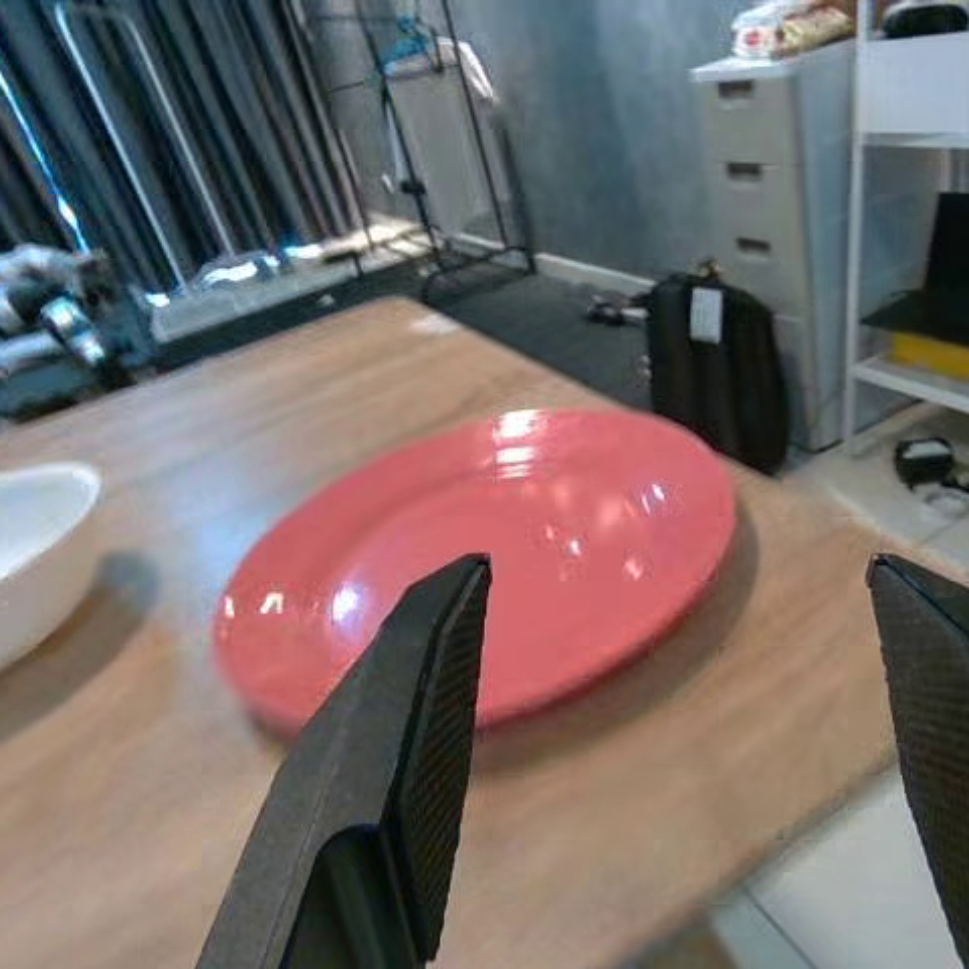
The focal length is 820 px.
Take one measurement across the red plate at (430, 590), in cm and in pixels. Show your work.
Physical size ~ 19.6 cm
Opposite edges: (219, 661), (732, 490)
Size in pixels = sqrt((732 - 219)**2 + (661 - 490)**2) = 541 px
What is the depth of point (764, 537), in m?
0.297
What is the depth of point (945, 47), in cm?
106.5
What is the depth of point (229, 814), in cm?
23.8
